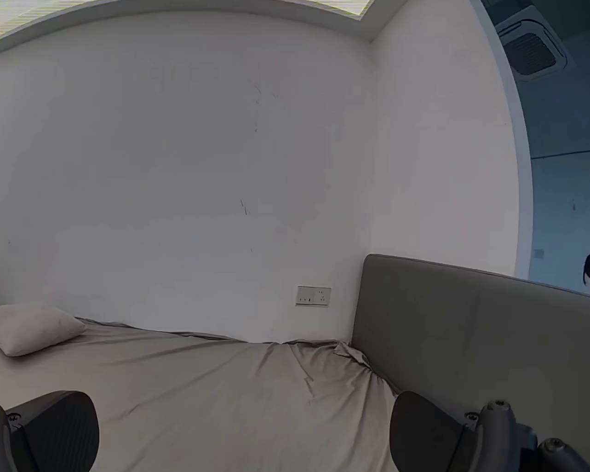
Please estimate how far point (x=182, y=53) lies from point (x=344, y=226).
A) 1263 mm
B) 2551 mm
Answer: A)
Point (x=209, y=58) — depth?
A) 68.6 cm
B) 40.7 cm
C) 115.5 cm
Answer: C)
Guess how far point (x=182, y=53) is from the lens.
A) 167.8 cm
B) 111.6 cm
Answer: B)
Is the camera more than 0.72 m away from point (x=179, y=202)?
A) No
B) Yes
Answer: B)
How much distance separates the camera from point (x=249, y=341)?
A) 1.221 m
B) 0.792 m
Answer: A)
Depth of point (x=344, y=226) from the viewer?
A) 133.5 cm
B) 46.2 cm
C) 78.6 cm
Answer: A)
